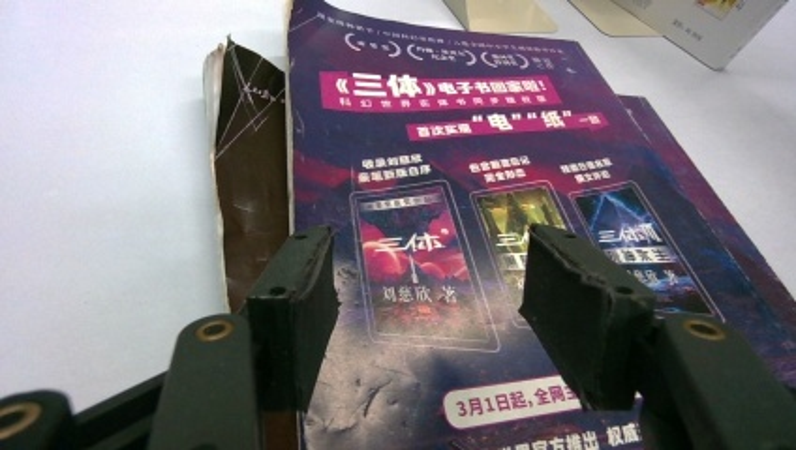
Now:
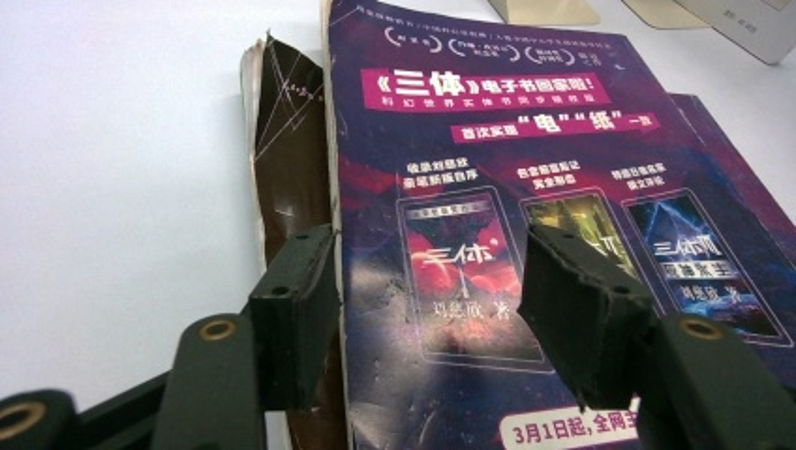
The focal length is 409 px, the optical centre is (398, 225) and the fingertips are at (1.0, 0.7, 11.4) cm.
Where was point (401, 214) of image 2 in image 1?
[354, 206]
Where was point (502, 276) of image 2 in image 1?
[451, 263]
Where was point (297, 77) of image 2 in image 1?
[259, 81]
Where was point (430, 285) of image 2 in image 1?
[381, 272]
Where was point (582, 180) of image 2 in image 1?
[532, 174]
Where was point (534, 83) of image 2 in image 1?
[488, 85]
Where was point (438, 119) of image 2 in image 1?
[394, 118]
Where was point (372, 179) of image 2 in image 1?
[327, 173]
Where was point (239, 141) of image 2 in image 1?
[201, 142]
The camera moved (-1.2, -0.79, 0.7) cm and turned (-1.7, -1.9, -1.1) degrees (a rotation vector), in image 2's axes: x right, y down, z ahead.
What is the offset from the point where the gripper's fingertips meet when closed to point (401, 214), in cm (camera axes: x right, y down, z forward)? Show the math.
Match in image 1: (354, 206)
Lens distortion: small
Corrected for the turn = (354, 206) rotated by (1.7, 1.9, 1.1) degrees = (368, 193)
Disparity in x = 368 - 401 = -33 px
Pixels from centre = 368 - 398 = -30 px
Depth = (focal length × move right - pixels from centre × move ahead) / disparity = (409 × (-1.2) - (-30) × 0.7) / (-33) = (-490.8 - (-21)) / (-33) = -469.8 / (-33) = 14.2 cm
Right of the camera = (x - centre x) × depth / focal length = (401 - 398) × 14.2 / 409 = 0.1 cm
Down from the camera = (y - centre y) × depth / focal length = (214 - 225) × 14.2 / 409 = -0.4 cm
Offset = (right, down, depth) - fingertips = (0.1, -0.4, 14.2) - (1.0, 0.7, 11.4) = (-0.9, -1.1, 2.8) cm
Would closing now pinch that exact spot? no
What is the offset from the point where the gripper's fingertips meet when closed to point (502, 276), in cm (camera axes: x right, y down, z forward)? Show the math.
Match in image 1: (451, 263)
Lens distortion: small
Corrected for the turn = (451, 263) rotated by (1.7, 1.9, 1.1) degrees = (464, 252)
Disparity in x = 464 - 502 = -38 px
Pixels from centre = 464 - 398 = 66 px
Depth = (focal length × move right - pixels from centre × move ahead) / disparity = (409 × (-1.2) - 66 × 0.7) / (-38) = (-490.8 - 46.2) / (-38) = -537 / (-38) = 14.1 cm
Right of the camera = (x - centre x) × depth / focal length = (502 - 398) × 14.1 / 409 = 3.6 cm
Down from the camera = (y - centre y) × depth / focal length = (276 - 225) × 14.1 / 409 = 1.8 cm
Offset = (right, down, depth) - fingertips = (3.6, 1.8, 14.1) - (1.0, 0.7, 11.4) = (2.6, 1.1, 2.7) cm
Would closing now pinch that exact spot? no
